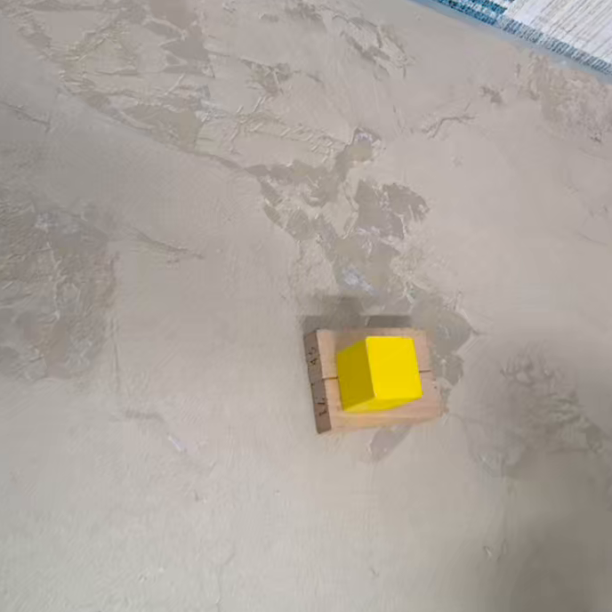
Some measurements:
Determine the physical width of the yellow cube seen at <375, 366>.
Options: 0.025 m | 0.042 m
0.042 m
